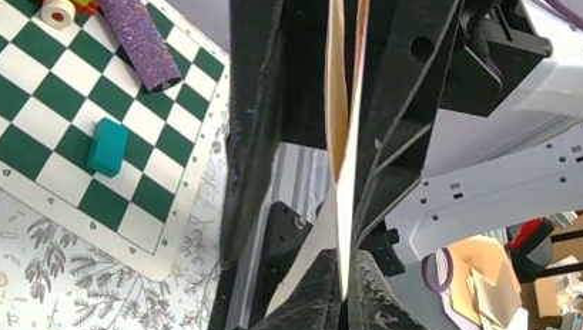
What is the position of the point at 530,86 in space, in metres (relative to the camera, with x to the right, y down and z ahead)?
(0.142, -0.047, 0.351)

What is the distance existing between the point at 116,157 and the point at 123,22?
6.12 inches

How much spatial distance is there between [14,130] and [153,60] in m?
0.164

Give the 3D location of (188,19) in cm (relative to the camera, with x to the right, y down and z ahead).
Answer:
(-12.5, -18.2, 78.7)

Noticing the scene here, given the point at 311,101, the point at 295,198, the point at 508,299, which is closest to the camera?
the point at 311,101

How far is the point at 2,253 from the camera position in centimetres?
44.1

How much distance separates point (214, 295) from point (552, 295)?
2.837 m

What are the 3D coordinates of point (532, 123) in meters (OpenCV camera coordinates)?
(0.348, -0.061, 0.855)

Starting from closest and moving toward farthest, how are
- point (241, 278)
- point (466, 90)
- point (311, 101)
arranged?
point (311, 101) < point (466, 90) < point (241, 278)

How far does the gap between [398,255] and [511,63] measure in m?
0.247

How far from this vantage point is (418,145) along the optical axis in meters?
0.237

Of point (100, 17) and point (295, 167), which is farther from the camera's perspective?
point (295, 167)

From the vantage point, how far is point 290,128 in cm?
23.6

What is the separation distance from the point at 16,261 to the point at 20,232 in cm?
2.3

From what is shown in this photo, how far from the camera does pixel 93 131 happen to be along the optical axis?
0.554 meters

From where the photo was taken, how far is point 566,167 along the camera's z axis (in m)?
0.487

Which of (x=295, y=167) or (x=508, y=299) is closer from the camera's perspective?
(x=295, y=167)

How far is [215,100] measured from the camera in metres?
0.709

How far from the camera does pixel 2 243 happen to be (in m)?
0.445

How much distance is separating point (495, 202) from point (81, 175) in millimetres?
347

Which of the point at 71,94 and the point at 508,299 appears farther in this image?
the point at 508,299

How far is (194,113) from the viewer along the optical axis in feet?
2.194

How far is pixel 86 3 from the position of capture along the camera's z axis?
584 mm
